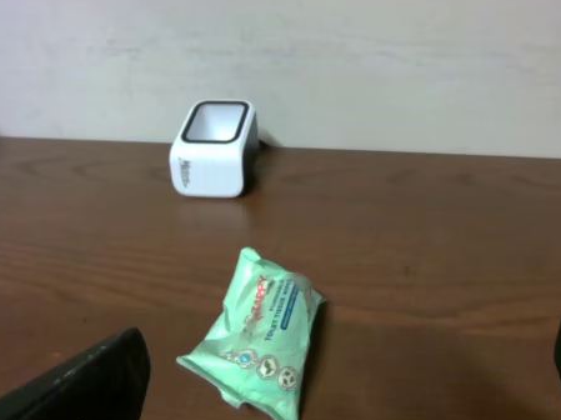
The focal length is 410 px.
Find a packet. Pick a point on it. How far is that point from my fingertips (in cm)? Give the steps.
Where the fingertips would meet: at (341, 358), depth: about 9.5 cm
Packet: at (248, 359), depth: about 24.2 cm
Ahead = object depth - fingertip depth = 24.2 - 9.5 = 14.7 cm
Right of the fingertips: about -5.6 cm
Down from the fingertips: about 5.5 cm
Straight-line distance = sqrt(ahead^2 + right^2 + down^2) = sqrt(14.7^2 + (-5.6)^2 + 5.5^2) = 16.7 cm
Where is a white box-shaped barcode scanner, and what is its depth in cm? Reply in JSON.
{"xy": [216, 143], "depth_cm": 46.4}
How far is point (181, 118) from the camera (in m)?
0.608
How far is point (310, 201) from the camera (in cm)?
47.4
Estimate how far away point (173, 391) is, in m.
0.267
